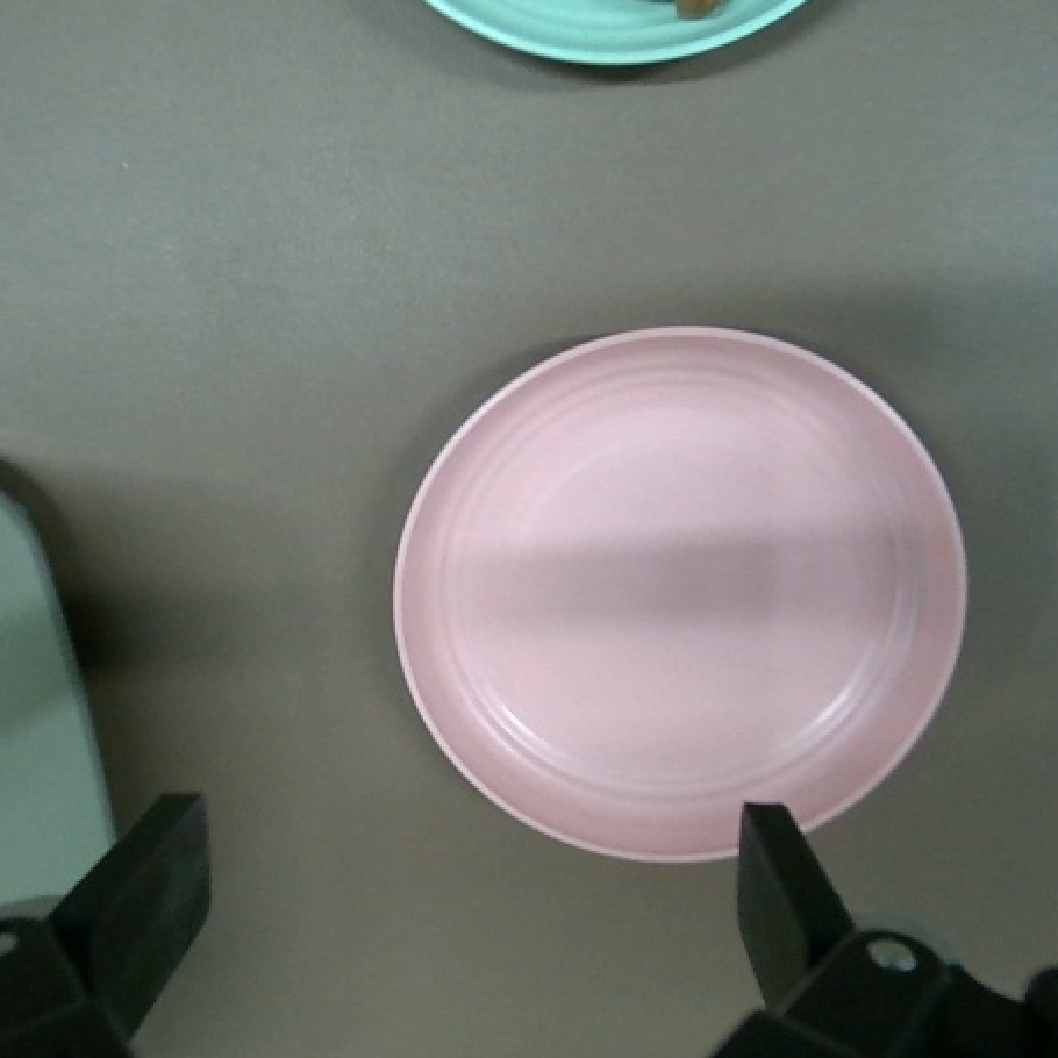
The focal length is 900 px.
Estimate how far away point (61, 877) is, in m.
0.317
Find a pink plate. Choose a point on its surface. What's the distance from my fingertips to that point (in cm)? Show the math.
Where the fingertips would meet: pixel (476, 850), depth: about 16.4 cm
Pink plate: pixel (682, 556), depth: about 33.3 cm
Ahead = object depth - fingertip depth = 33.3 - 16.4 = 16.9 cm
Right of the fingertips: about 6.6 cm
Down from the fingertips: about -4.5 cm
Distance = sqrt(ahead^2 + right^2 + down^2) = sqrt(16.9^2 + 6.6^2 + (-4.5)^2) = 18.7 cm
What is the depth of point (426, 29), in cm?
29.2
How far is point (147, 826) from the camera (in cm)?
13.6
